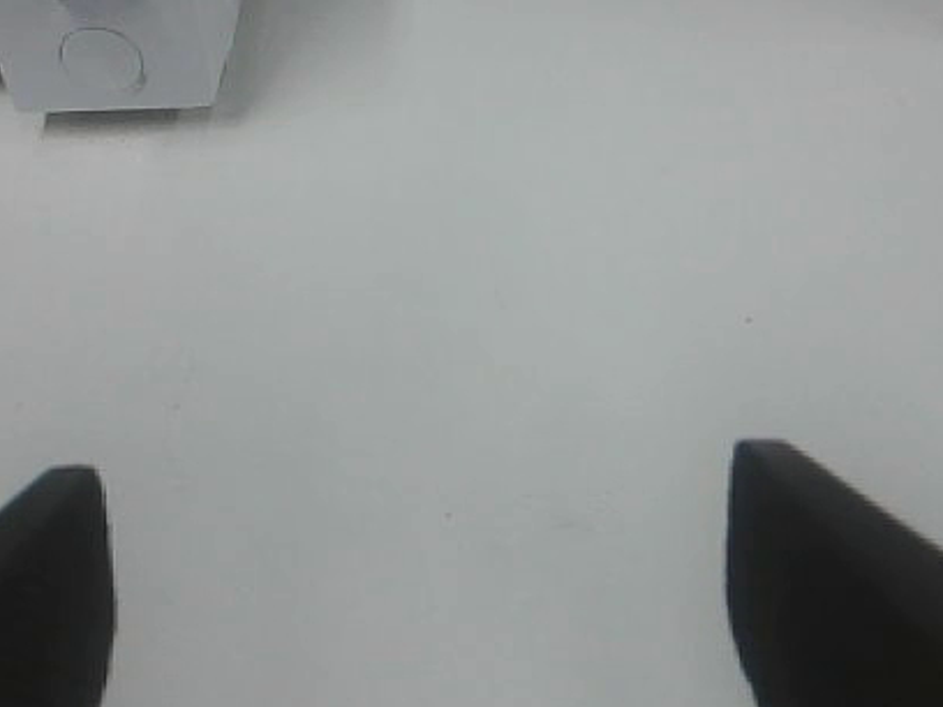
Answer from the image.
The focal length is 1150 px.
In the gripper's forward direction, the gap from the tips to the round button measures 386 mm.
